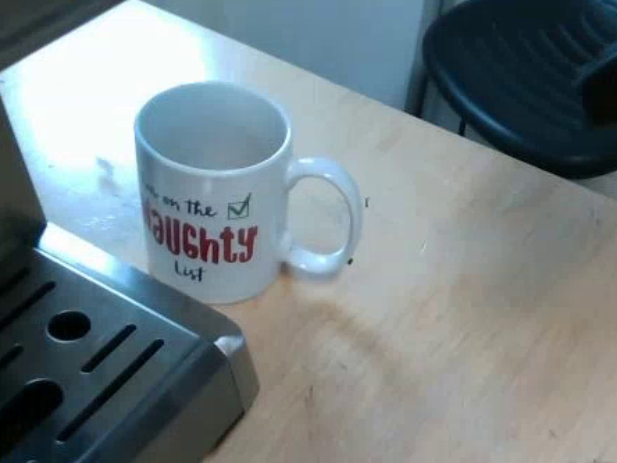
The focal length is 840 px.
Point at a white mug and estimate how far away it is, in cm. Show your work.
Location: (216, 235)
Endpoints: (142, 200), (352, 178)
Apparent size = √((352 − 142)² + (200 − 178)²) = 211 px
Real size ≈ 11.0 cm
Depth = focal length × real size ÷ apparent size = 840 × 11.0 ÷ 211 = 43.8 cm
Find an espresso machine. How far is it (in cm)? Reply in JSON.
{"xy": [64, 388], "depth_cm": 36.1}
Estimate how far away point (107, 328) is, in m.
0.39
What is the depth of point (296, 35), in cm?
140.5
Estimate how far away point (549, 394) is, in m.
0.47
